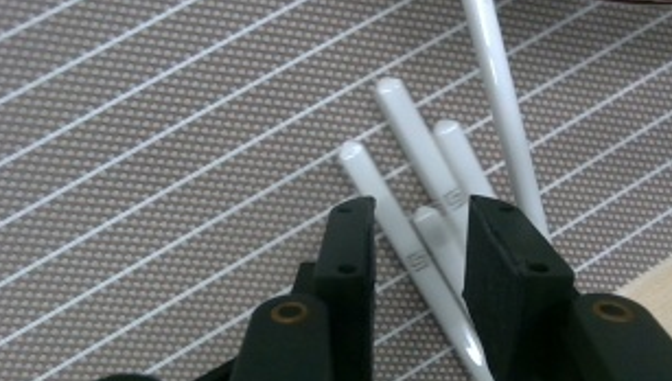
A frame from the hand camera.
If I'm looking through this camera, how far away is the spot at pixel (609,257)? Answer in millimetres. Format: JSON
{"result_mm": 131}

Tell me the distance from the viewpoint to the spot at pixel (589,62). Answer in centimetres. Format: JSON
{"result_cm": 12.9}

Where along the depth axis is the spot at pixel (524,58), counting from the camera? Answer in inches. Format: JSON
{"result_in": 5.0}

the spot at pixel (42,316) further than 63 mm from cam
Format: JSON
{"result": true}

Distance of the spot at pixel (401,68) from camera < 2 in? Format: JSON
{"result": false}

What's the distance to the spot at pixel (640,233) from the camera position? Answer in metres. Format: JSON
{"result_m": 0.131}

